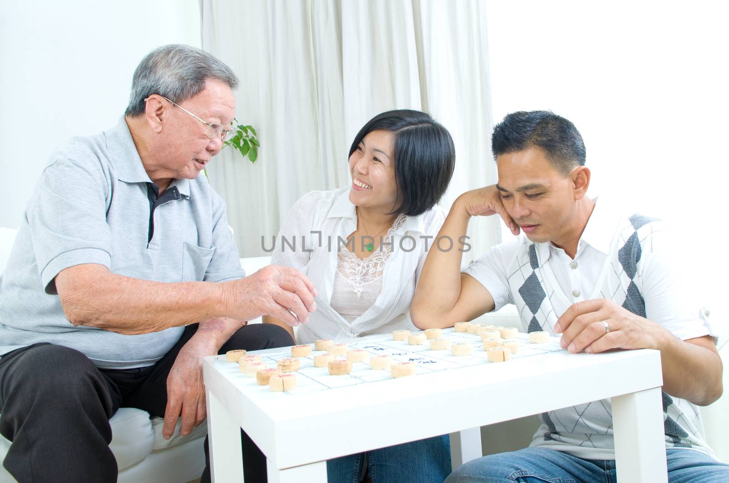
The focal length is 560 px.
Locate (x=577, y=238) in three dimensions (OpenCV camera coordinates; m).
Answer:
(0.52, -0.01, 1.36)

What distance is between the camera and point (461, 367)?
0.84 metres

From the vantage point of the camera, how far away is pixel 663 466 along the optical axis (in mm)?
834

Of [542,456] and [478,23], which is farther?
[478,23]

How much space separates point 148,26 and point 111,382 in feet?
10.2

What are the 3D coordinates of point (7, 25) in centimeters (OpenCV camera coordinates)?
(-198, -120, 310)

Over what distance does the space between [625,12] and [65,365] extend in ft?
7.12

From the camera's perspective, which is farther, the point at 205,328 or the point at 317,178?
the point at 317,178

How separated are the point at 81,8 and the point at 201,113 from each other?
2.63 m

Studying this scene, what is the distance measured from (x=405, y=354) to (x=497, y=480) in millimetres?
286

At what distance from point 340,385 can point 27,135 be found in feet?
10.3

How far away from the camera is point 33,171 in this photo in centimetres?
317

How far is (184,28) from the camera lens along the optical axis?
13.5ft

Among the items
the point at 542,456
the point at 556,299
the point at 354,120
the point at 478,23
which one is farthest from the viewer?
the point at 354,120

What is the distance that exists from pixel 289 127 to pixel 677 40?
231 centimetres

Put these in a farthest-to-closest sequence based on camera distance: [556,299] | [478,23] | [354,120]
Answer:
[354,120] > [478,23] > [556,299]

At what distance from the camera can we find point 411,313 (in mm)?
1514

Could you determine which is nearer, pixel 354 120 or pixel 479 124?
pixel 479 124

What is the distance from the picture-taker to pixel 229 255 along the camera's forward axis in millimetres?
1601

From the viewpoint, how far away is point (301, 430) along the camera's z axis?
2.05 feet

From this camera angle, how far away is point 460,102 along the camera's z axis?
2.63 meters

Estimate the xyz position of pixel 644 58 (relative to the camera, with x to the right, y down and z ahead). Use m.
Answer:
(1.03, -0.67, 2.06)

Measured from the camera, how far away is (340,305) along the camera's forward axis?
1713mm
